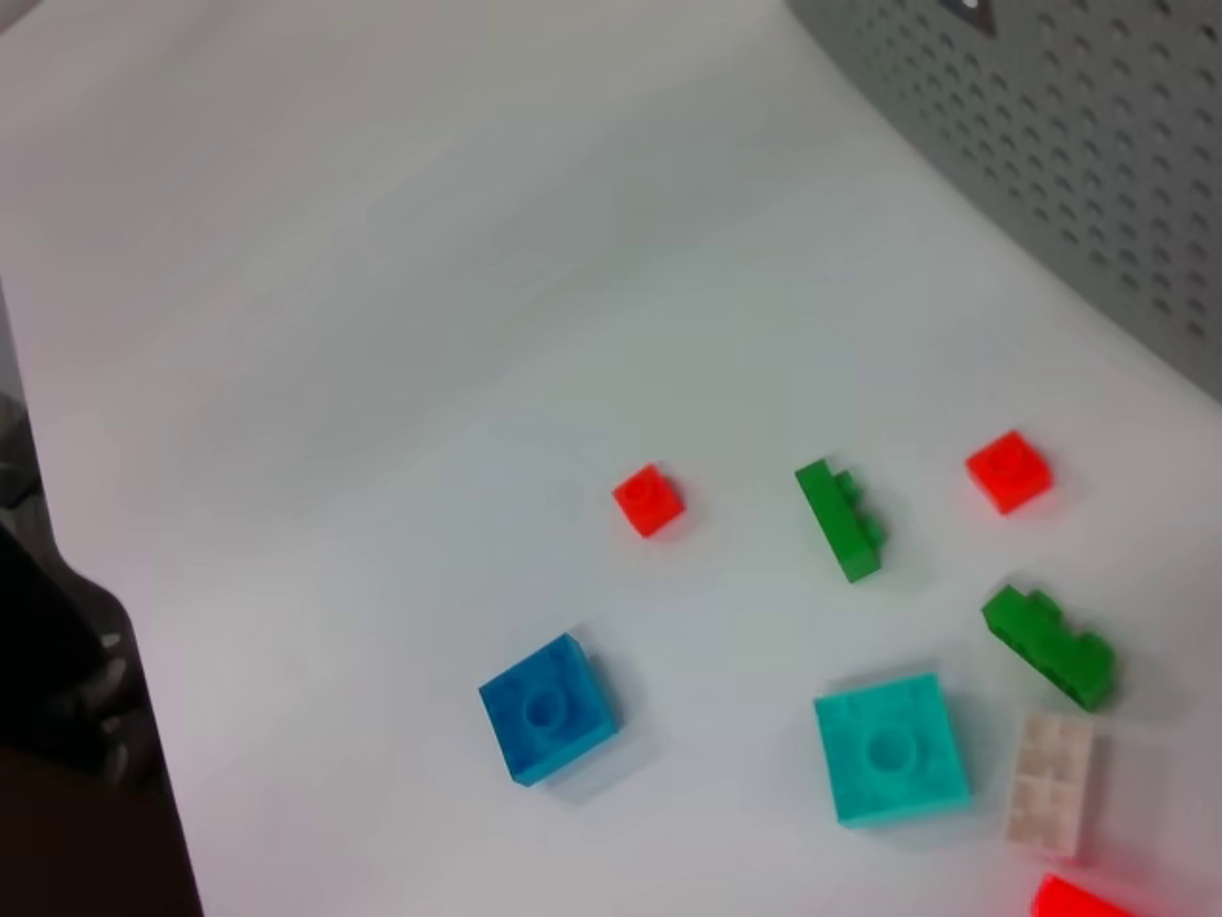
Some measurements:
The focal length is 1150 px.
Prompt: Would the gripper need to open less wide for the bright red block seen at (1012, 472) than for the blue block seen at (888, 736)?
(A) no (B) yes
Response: (B) yes

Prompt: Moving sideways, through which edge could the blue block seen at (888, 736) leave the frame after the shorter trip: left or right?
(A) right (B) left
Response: (A) right

